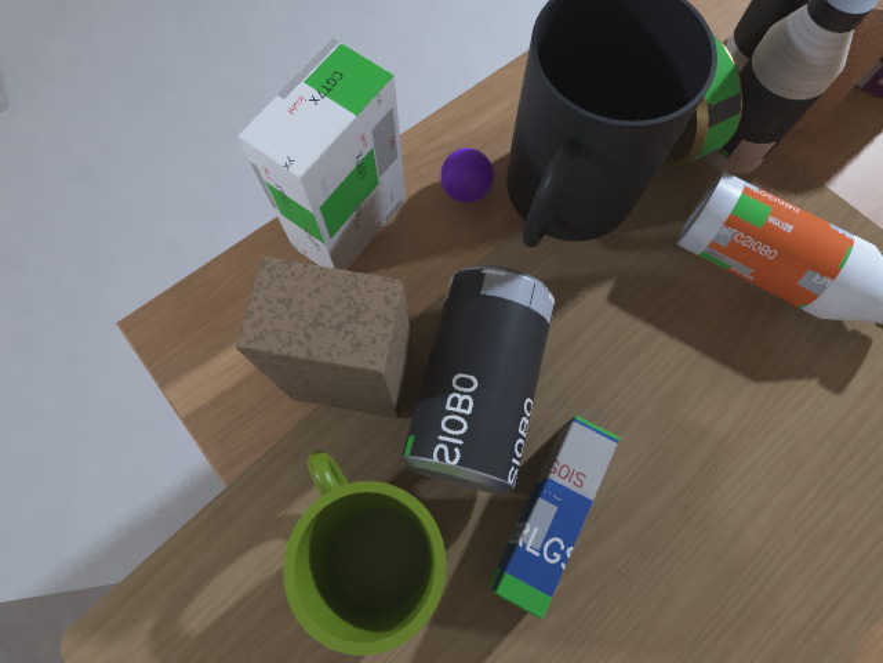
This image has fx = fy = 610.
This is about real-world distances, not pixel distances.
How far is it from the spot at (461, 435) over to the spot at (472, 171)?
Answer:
18.4 cm
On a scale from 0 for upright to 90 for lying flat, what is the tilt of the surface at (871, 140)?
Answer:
90°
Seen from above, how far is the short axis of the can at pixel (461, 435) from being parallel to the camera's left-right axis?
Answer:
13°
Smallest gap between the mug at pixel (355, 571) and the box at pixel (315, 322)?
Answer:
3.3 cm
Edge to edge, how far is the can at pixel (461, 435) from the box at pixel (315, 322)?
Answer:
1.1 cm
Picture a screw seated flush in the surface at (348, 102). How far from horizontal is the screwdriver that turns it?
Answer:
90°
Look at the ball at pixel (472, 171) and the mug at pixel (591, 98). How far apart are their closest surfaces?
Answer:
1.1 cm
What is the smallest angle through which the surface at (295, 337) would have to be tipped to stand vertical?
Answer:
90°
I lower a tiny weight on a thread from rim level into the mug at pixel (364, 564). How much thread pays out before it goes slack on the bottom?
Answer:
8.8 cm
